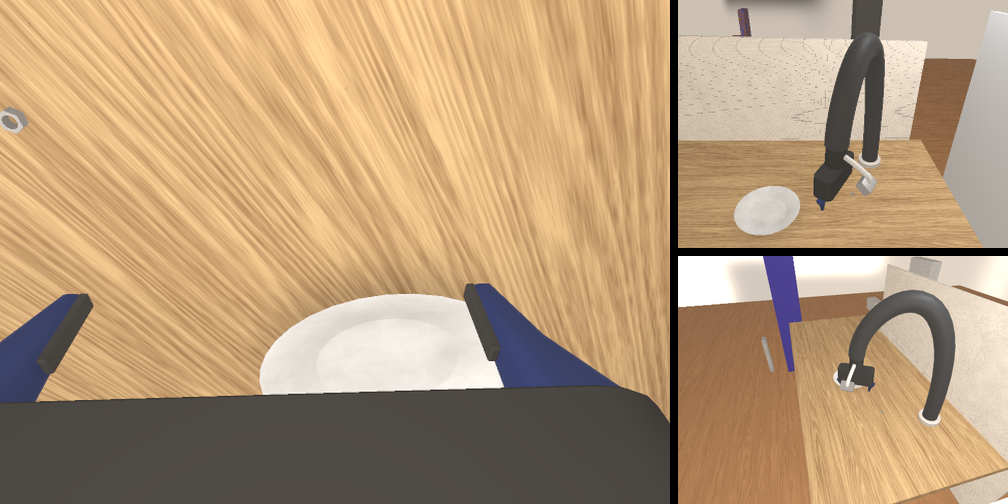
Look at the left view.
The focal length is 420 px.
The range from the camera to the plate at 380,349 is 0.31 m.
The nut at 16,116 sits 0.19 m from the camera.
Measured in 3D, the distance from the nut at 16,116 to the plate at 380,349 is 0.25 m.
